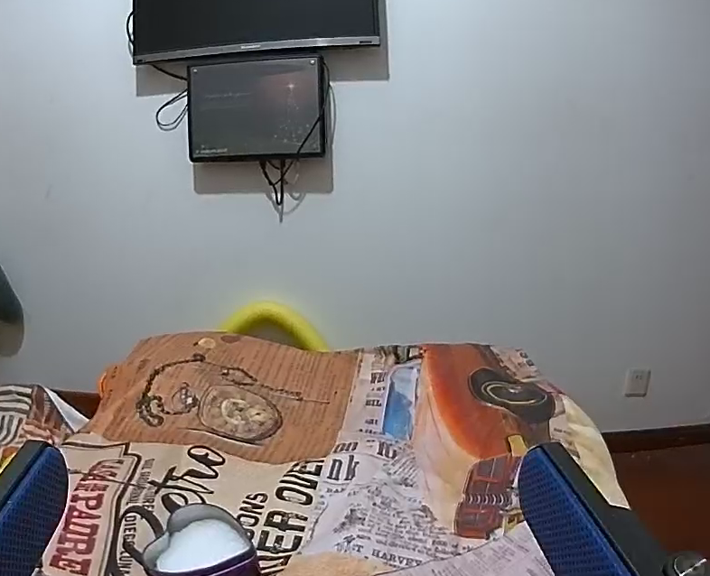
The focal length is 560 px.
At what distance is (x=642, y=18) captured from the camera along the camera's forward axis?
4.781 feet

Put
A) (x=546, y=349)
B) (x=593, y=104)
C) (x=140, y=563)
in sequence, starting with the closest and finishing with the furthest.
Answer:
1. (x=140, y=563)
2. (x=593, y=104)
3. (x=546, y=349)

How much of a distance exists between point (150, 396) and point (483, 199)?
1142 mm

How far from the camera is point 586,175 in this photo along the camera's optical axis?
157.6 cm

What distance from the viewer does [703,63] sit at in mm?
1474

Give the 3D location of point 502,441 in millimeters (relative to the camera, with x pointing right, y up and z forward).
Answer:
(221, -222, 781)

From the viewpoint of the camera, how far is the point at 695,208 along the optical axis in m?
1.579

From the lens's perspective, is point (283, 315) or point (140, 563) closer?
point (140, 563)

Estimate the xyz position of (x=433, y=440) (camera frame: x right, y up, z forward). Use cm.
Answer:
(12.2, -23.1, 82.7)

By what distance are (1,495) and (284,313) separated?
5.263 ft

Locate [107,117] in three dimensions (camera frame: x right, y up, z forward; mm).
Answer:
(-771, 545, 1581)

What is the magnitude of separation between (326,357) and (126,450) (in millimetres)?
439

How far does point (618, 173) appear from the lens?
157.0cm

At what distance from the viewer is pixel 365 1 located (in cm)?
142.1

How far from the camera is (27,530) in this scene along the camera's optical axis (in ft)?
0.280

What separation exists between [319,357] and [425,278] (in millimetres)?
708

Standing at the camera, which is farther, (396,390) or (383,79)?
(383,79)

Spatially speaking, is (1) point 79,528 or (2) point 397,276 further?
(2) point 397,276

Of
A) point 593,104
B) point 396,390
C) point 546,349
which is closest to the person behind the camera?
point 396,390

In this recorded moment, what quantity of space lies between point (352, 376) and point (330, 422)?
5.86 inches

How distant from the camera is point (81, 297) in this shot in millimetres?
1706

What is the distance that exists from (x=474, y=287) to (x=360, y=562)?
1285 millimetres

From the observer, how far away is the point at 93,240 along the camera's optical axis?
65.55 inches
